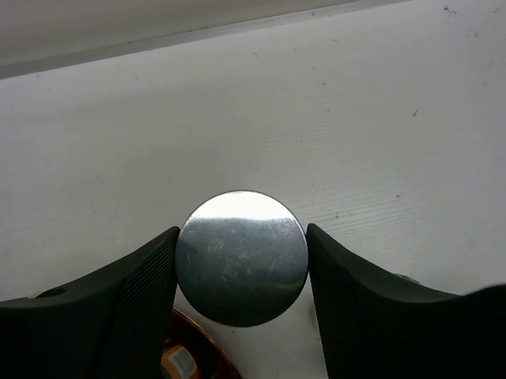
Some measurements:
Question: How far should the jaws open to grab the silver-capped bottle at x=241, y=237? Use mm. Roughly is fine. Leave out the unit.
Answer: 55

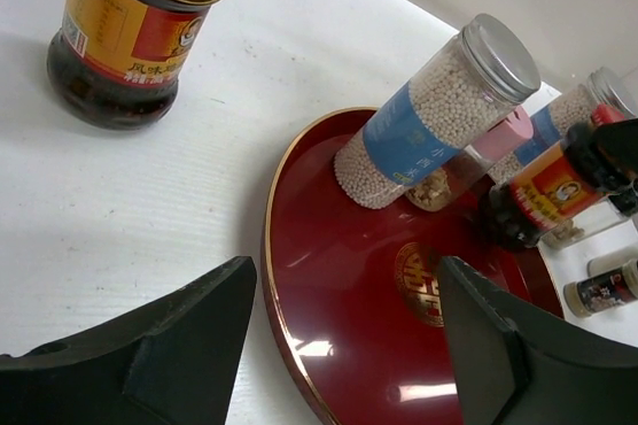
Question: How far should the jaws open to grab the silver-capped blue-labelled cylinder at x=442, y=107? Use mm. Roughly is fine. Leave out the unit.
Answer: 57

